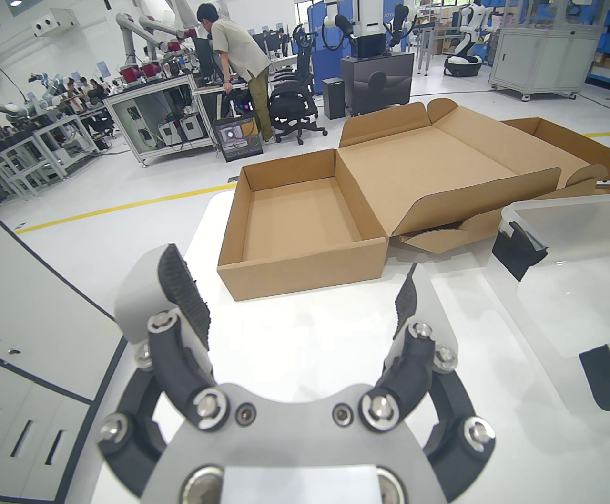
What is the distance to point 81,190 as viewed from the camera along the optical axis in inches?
111.13

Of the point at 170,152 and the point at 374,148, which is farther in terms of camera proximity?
the point at 170,152

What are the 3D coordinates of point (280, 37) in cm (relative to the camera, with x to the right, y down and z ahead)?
(-26.1, -376.7, 375.7)

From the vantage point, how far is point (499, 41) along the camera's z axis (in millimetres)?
3003

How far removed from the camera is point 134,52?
8.618 feet

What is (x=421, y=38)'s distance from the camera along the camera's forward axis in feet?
13.055

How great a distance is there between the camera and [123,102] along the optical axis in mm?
2696

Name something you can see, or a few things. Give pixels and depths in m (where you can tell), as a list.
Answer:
- clear bin [563, 225]
- opened cardboard box [296, 209]: 0.456 m

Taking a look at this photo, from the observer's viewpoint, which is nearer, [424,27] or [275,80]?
[275,80]

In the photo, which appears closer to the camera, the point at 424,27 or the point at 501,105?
the point at 501,105

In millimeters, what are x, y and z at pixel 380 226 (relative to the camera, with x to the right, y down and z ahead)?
(108, -36, 290)

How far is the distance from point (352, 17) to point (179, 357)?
4171 mm

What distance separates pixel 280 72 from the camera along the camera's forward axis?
2.739 metres

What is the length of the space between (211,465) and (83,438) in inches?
50.65

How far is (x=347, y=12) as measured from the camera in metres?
2.742

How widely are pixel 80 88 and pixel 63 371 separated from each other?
525.1cm

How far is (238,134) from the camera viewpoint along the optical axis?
8.532 feet

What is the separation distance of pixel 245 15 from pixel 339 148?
5.611m
